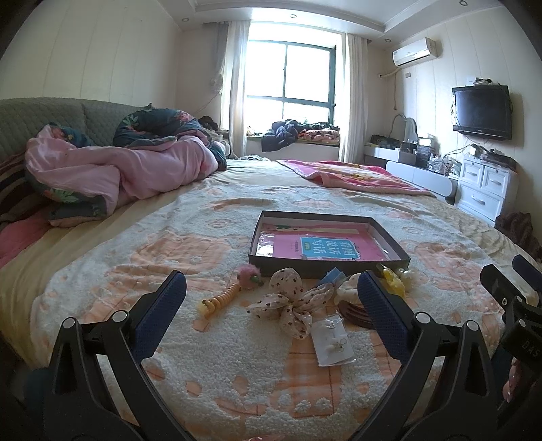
checking depth order, the surface at column 338, row 358 or the surface at column 220, row 233 nearer the camera?
=> The surface at column 338, row 358
What depth would a depth sensor at the camera report for the surface at column 305, row 98?
=> Roughly 10.5 ft
How far does the camera sit from the surface at column 333, row 51?
=> Roughly 9.3 ft
From this vantage point, how far off is the surface at column 239, row 39?
=> Roughly 7.1 ft
How far is the surface at column 197, row 118 from me, looking through this camera?
=> Roughly 8.7 ft
Need depth of the surface at column 293, row 389 from the camera.
=> Roughly 0.5 ft
